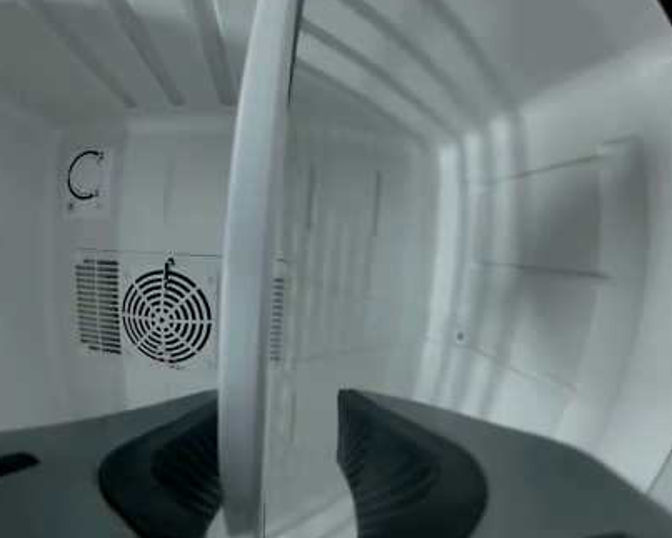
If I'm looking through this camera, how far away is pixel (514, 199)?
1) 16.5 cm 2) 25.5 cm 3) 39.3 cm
1) 16.5 cm
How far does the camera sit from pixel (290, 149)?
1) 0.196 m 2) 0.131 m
1) 0.196 m
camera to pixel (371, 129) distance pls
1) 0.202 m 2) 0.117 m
1) 0.202 m
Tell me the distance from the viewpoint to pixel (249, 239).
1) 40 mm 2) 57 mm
2) 57 mm
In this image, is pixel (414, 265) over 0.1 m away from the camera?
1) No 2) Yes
2) Yes
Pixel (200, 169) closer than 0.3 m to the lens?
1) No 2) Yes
2) Yes
